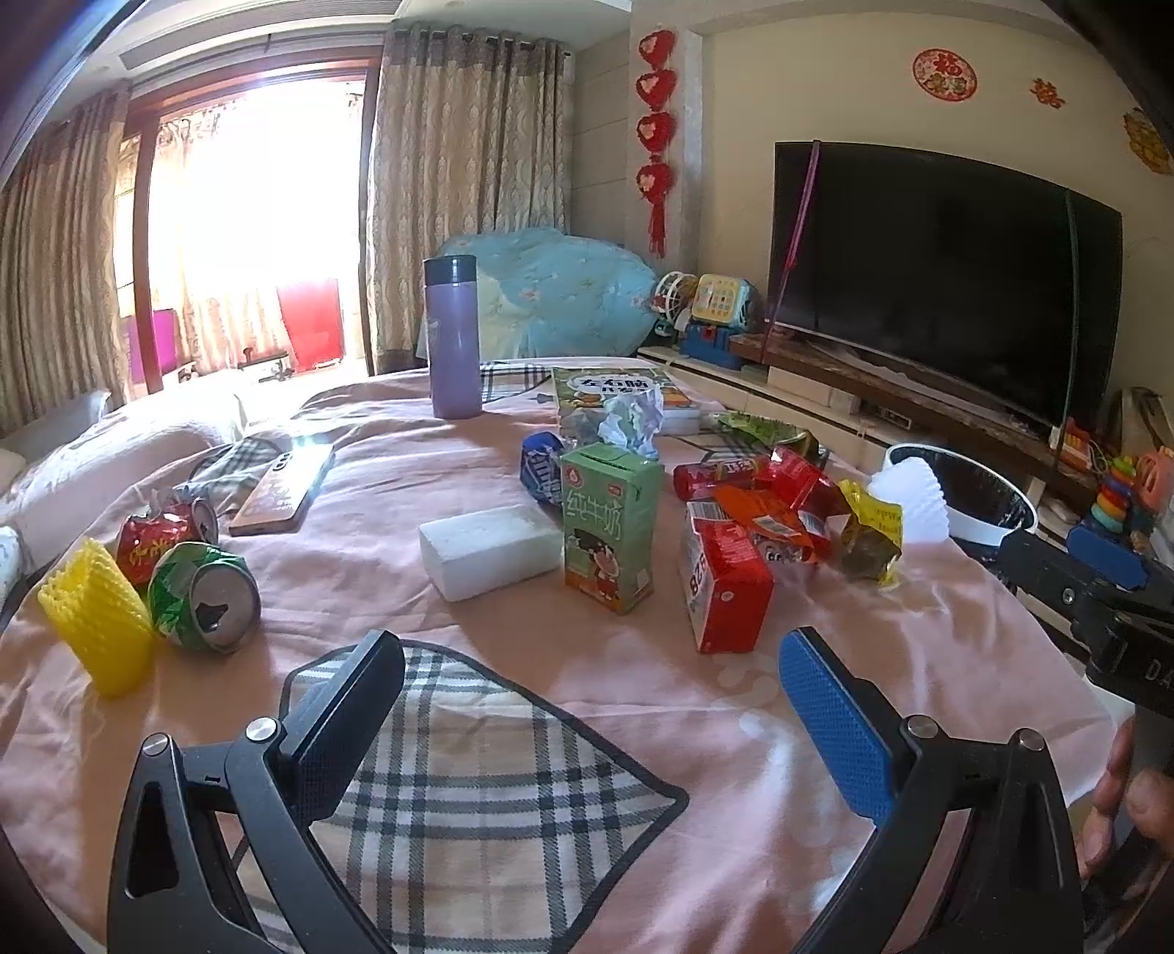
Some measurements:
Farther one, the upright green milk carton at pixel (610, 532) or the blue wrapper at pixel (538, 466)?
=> the blue wrapper
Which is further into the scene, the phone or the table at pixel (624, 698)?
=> the phone
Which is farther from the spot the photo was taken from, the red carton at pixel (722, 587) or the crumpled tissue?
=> the crumpled tissue
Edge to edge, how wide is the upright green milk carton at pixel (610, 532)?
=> approx. 0.057 meters
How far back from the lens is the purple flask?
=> approx. 0.545 meters
